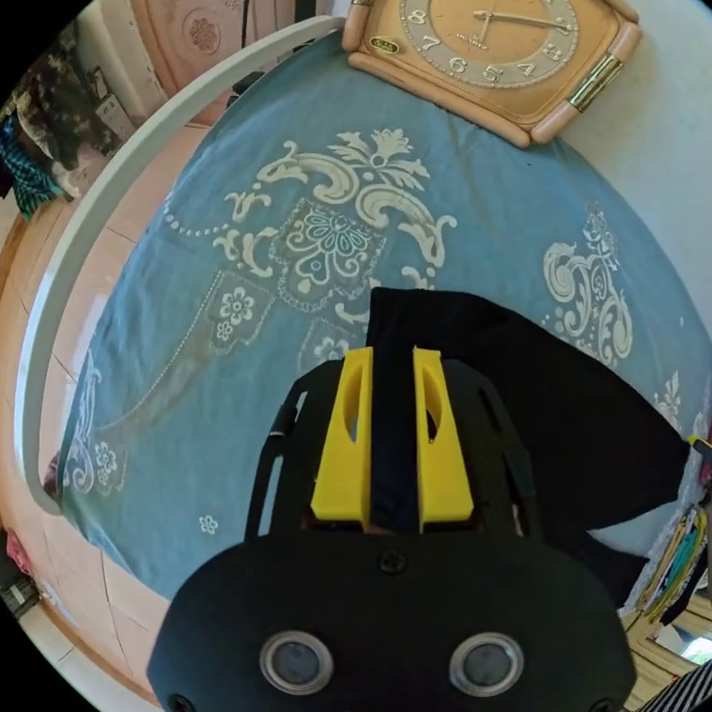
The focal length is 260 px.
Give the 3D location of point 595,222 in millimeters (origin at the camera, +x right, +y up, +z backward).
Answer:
(497, 297, -361)

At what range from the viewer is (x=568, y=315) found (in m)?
0.353

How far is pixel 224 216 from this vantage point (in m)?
0.309

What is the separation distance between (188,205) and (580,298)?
0.659 m

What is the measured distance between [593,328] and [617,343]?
0.298 feet

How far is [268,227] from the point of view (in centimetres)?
31.4

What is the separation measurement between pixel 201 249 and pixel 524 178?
544mm

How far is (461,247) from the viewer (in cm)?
33.9

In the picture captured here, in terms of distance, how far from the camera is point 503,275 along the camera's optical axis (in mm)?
345

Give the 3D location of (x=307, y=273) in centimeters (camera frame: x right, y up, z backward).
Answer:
(-6.1, 10.0, -31.3)

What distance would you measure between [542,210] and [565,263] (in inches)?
4.19

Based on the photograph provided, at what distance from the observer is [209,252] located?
0.305m

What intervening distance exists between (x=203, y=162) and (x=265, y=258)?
0.722 ft

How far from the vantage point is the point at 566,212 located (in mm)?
357

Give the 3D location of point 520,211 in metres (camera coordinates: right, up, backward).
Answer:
(0.271, 0.251, -0.349)

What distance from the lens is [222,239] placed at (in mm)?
307

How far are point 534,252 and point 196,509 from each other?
0.633 m

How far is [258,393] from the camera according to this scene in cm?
29.8
